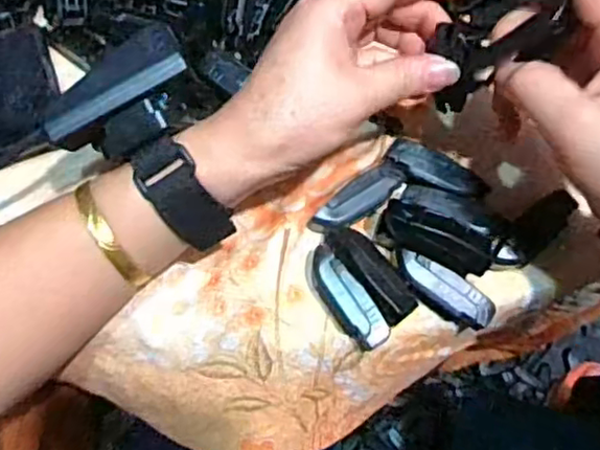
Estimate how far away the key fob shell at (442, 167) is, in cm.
35.6
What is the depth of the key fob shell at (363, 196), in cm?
35.0
